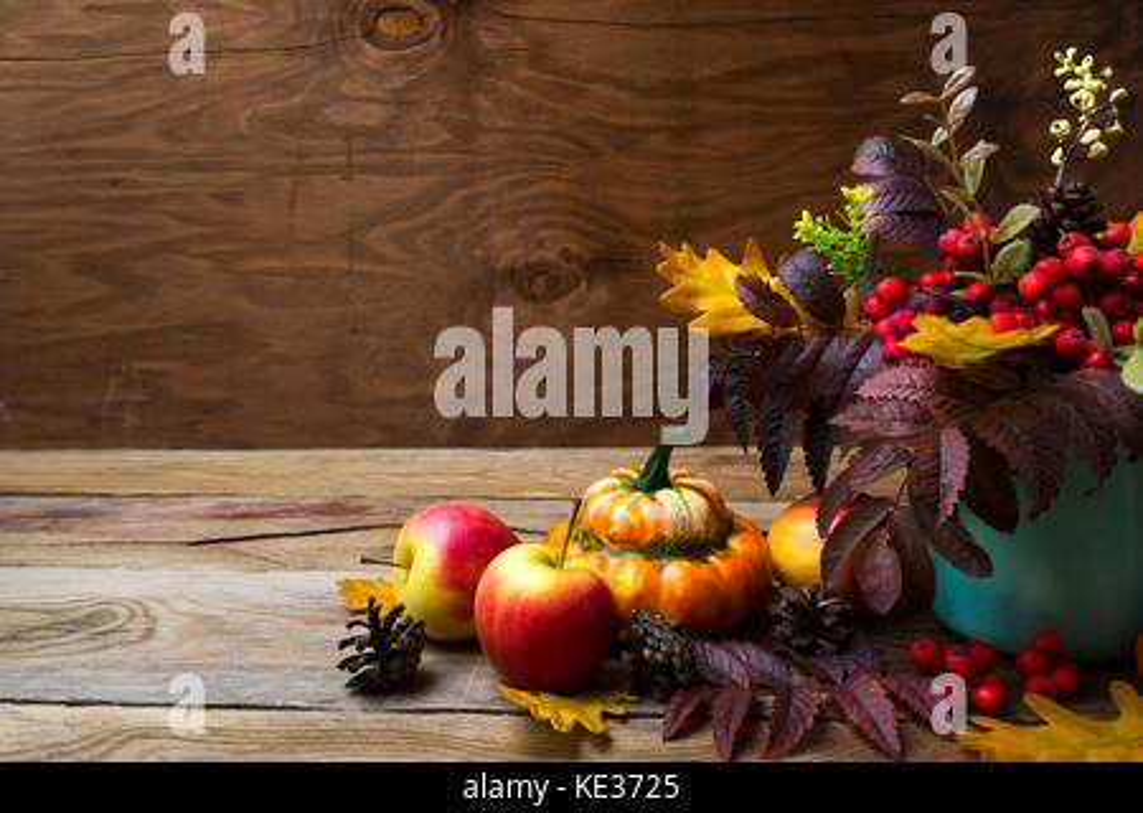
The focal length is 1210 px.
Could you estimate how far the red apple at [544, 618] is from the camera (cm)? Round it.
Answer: 58 cm
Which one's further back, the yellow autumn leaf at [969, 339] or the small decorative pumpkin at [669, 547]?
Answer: the small decorative pumpkin
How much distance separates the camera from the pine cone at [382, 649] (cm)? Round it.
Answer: 60 cm
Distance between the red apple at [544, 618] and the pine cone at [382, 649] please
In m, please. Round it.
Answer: 0.09 m
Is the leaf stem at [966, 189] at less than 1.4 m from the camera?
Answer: yes
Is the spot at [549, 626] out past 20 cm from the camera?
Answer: yes
